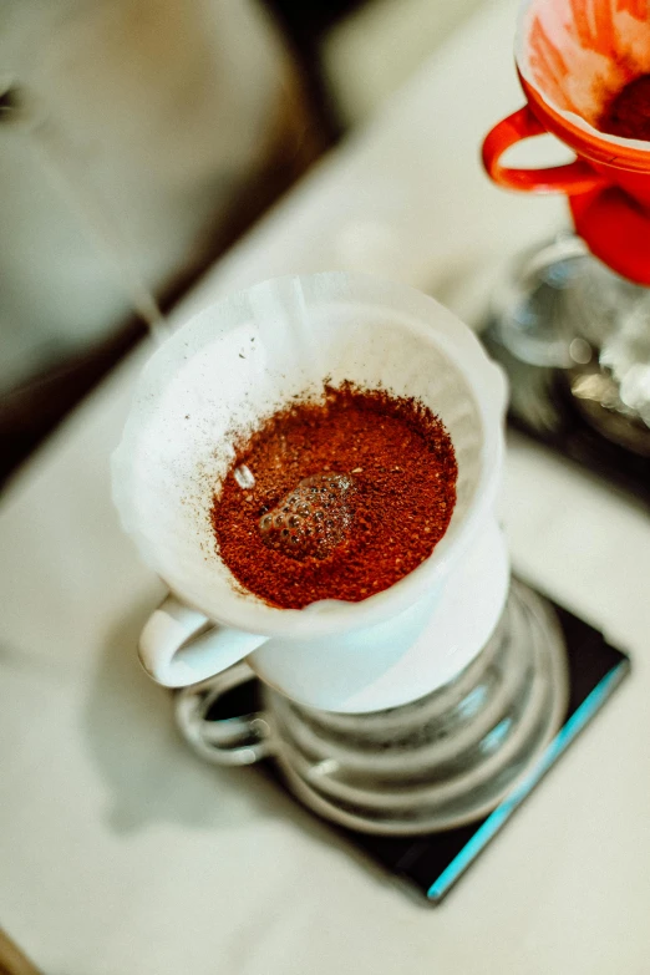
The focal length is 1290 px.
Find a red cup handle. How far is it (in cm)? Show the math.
Pixel: (533, 177)
Edge pixels: (487, 135), (594, 188)
Size in the image = sqrt((594 - 487)^2 + (188 - 135)^2) = 119 px
Actual size ≈ 4.0 cm
Depth = focal length * actual size / size in the image = 1290 * 4.0 / 119 = 43.4 cm
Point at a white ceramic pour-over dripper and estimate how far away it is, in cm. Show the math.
Pixel: (202, 453)
Edge pixels: (295, 278), (325, 707)
Size in the image = sqrt((325 - 295)^2 + (707 - 278)^2) = 430 px
Actual size ≈ 12.9 cm
Depth = focal length * actual size / size in the image = 1290 * 12.9 / 430 = 38.7 cm
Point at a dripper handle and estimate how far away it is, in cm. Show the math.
Pixel: (189, 645)
Edge pixels: (138, 644), (264, 641)
Size in the image = sqrt((264 - 138)^2 + (644 - 641)^2) = 126 px
Actual size ≈ 3.6 cm
Depth = focal length * actual size / size in the image = 1290 * 3.6 / 126 = 36.9 cm
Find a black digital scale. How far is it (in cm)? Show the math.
Pixel: (465, 843)
Edge pixels: (349, 843), (629, 668)
Size in the image = sqrt((629 - 349)^2 + (843 - 668)^2) = 330 px
Actual size ≈ 11.3 cm
Depth = focal length * actual size / size in the image = 1290 * 11.3 / 330 = 44.2 cm
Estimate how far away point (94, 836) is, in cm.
47.1
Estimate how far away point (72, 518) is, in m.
0.551
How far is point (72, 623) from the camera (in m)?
0.521
